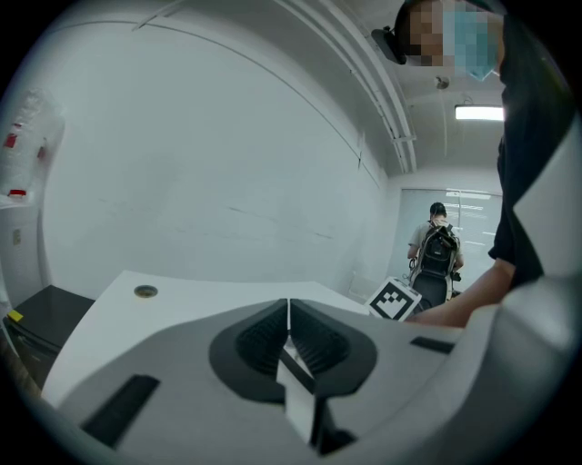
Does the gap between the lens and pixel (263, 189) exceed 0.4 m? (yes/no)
yes
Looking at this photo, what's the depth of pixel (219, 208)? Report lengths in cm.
I'd say 67.7 cm.
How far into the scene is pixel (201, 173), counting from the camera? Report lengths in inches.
Close to 23.5 in.
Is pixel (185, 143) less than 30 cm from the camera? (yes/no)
no
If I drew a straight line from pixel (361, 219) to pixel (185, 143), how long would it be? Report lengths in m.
Straight line: 1.870 m.
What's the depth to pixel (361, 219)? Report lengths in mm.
Estimated at 1665 mm.
